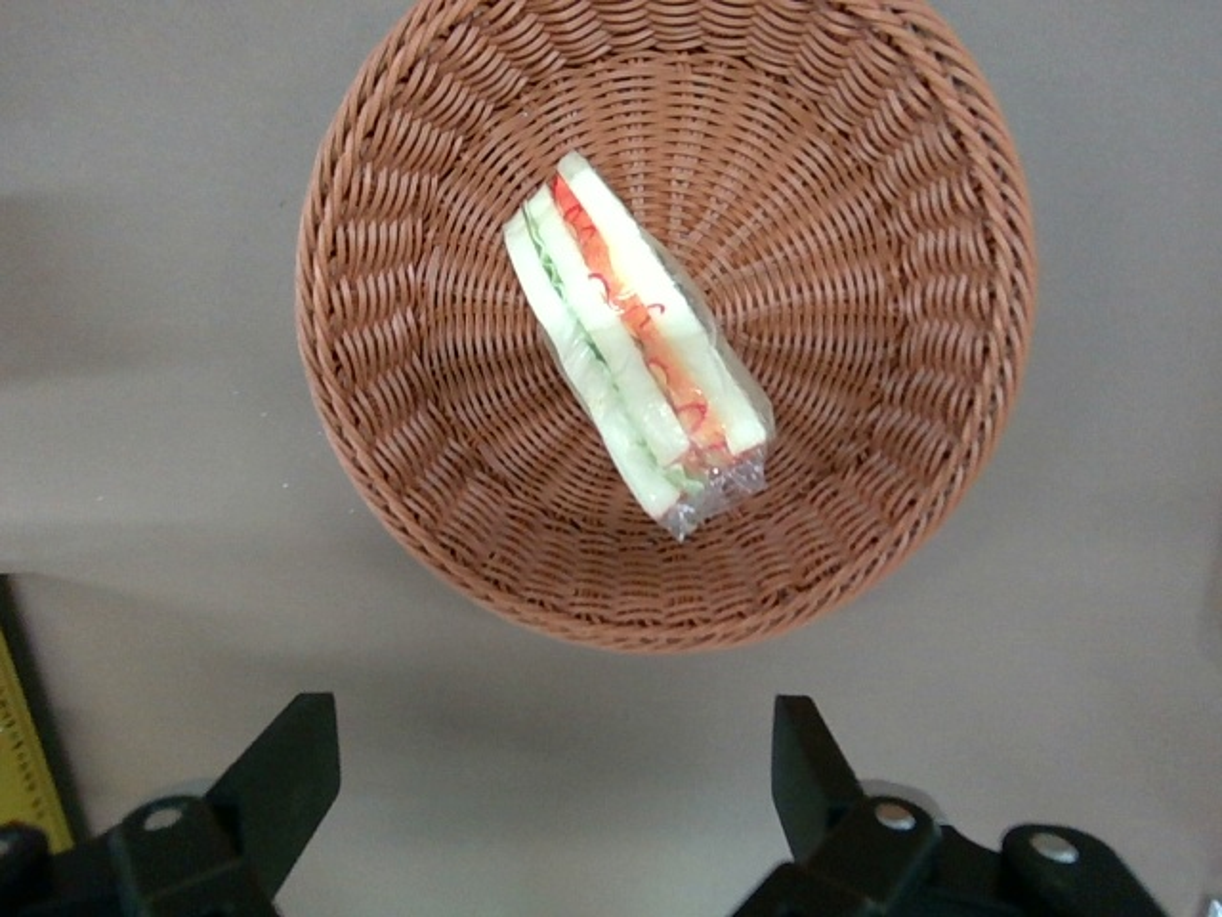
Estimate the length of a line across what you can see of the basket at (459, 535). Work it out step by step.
Actual size ~ 28.9 cm
Edge pixels: (298, 325), (1030, 325)
Size in the image = 1030 - 298 = 732 px
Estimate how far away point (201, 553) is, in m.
0.401
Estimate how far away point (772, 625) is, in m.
0.337
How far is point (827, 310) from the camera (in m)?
0.326
